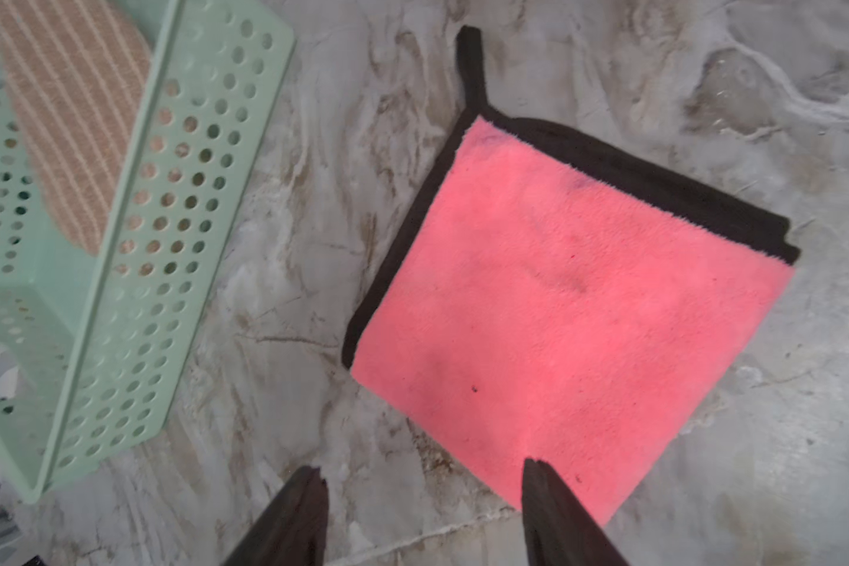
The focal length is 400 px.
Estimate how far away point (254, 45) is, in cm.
22.8
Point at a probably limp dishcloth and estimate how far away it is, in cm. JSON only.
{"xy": [576, 287], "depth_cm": 17.8}
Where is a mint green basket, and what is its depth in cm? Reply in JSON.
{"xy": [92, 321], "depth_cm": 22.0}
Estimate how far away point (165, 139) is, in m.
0.207
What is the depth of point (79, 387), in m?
0.234
